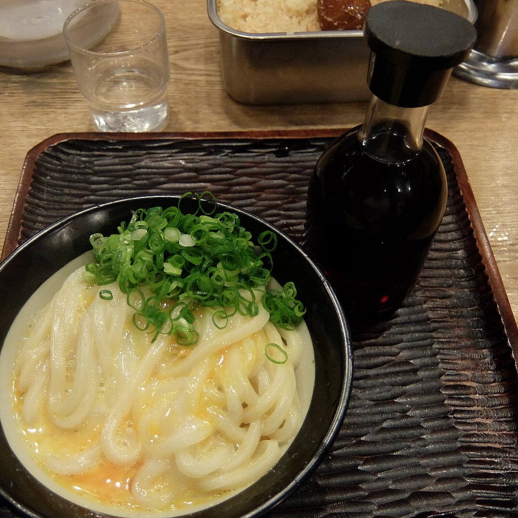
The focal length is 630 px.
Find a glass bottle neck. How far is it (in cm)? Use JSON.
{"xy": [392, 131], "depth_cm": 29.4}
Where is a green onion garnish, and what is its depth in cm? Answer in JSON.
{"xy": [190, 269], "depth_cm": 30.7}
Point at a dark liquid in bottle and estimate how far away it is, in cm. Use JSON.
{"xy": [373, 222], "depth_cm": 29.8}
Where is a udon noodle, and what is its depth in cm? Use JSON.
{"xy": [147, 402], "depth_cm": 28.3}
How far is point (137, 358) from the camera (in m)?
0.290
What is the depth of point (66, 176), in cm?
40.6
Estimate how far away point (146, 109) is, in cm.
45.6
